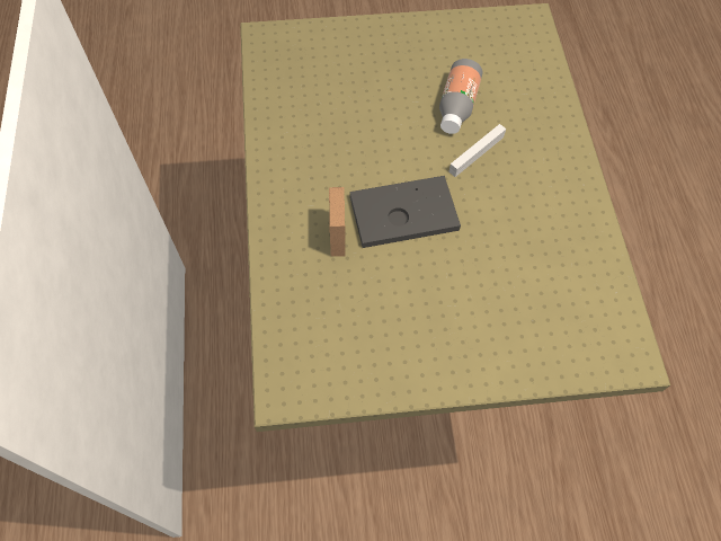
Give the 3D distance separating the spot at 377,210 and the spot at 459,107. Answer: roughly 20.9 centimeters
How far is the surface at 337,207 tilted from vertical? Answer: roughly 90°
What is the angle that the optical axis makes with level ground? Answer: roughly 63°
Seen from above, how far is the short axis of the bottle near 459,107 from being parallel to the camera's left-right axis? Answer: roughly 15°
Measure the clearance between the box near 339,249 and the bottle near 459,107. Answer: roughly 21.3 centimeters
